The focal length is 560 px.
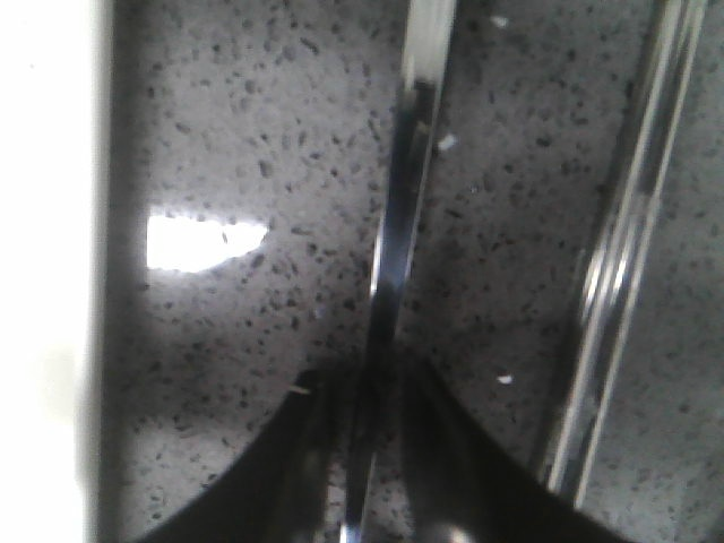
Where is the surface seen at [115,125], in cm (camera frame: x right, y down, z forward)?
(-4.6, -2.5, 10.6)

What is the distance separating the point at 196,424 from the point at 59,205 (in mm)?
54

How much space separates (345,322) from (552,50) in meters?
0.068

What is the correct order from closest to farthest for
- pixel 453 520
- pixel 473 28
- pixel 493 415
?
pixel 453 520, pixel 473 28, pixel 493 415

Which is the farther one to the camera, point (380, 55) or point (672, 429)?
point (672, 429)

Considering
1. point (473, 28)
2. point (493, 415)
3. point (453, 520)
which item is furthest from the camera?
point (493, 415)

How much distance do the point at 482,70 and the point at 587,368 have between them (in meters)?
0.069

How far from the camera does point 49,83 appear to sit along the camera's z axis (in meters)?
0.102

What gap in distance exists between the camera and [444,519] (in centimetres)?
6.6

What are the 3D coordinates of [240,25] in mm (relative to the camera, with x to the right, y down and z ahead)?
(-22, -43, 104)

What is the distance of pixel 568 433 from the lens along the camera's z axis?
129 mm

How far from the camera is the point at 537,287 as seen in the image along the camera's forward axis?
0.120 m

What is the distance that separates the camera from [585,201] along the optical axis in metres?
0.116

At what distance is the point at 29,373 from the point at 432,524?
3.50 inches

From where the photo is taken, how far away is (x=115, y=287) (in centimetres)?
11.4

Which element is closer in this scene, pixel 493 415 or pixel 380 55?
pixel 380 55

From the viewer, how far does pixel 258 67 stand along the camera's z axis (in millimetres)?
105

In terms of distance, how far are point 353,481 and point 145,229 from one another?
72 mm

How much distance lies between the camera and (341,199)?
113 millimetres

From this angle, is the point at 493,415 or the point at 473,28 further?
the point at 493,415

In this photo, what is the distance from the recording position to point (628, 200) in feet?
0.380

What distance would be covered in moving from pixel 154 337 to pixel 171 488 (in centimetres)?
3.6

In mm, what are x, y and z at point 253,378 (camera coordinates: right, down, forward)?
(-23, 26, 121)
